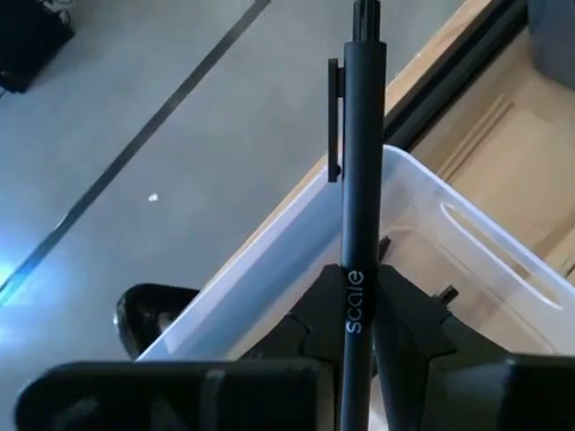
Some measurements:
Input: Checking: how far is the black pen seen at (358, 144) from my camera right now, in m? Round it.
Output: About 0.10 m
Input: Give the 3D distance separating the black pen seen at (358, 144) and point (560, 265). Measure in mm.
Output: About 146 mm
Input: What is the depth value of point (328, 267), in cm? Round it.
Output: About 10 cm
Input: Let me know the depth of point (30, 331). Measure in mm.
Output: About 1675 mm
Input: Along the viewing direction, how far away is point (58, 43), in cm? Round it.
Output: About 222 cm
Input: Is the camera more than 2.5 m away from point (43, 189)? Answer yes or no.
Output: No
